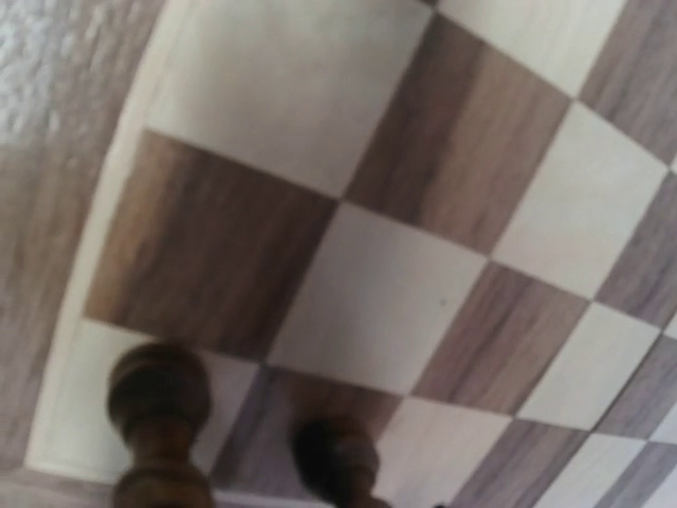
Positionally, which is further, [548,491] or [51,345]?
[548,491]

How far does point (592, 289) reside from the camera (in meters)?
0.103

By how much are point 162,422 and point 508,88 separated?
71 mm

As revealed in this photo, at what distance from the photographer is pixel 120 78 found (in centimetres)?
6.4

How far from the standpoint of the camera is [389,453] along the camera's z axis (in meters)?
0.107

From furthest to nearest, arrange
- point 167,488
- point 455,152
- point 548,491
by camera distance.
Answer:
point 548,491, point 455,152, point 167,488

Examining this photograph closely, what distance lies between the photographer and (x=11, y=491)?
87mm

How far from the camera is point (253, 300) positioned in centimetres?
8.3

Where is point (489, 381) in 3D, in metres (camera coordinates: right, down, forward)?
(0.032, 0.026, 0.105)

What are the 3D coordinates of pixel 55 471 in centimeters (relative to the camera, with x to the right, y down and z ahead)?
(-5.0, 3.9, 8.7)

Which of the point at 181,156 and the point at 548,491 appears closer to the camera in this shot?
the point at 181,156

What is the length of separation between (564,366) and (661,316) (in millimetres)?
28

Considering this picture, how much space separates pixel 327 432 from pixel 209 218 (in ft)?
0.147

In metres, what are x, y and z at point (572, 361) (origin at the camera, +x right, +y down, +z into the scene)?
(0.052, 0.023, 0.111)

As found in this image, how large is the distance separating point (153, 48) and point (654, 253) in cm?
10.2

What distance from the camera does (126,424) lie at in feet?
0.242

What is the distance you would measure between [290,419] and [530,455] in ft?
0.210

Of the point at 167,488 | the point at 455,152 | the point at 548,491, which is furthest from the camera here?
the point at 548,491

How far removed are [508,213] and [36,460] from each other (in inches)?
3.68

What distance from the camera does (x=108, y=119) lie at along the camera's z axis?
0.066 m

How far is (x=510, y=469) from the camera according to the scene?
122 mm

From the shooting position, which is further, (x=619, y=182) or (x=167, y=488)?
(x=619, y=182)

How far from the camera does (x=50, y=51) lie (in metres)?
0.060
